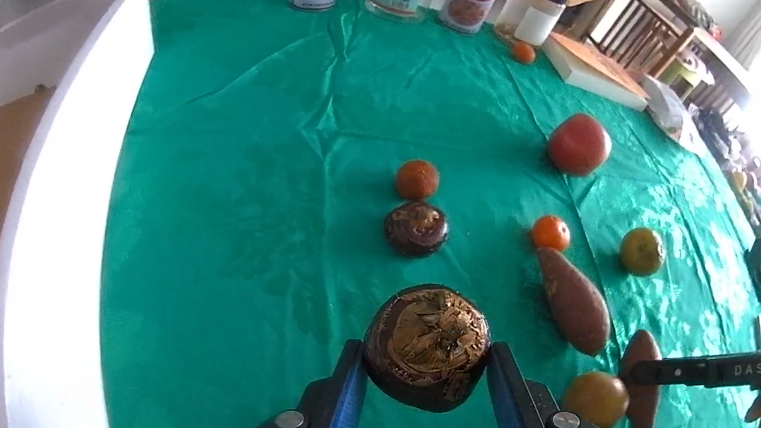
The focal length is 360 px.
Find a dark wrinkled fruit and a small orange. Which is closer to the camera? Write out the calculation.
Dark wrinkled fruit: at (426, 345), depth ≈ 10.7 cm
Small orange: at (418, 177), depth ≈ 25.3 cm
Compare the depths: 10.7 < 25.3
Closer to the camera: dark wrinkled fruit
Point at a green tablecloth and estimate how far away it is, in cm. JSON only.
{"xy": [241, 197], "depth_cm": 22.7}
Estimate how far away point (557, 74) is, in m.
0.48
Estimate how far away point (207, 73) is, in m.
0.27
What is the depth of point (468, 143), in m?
0.32
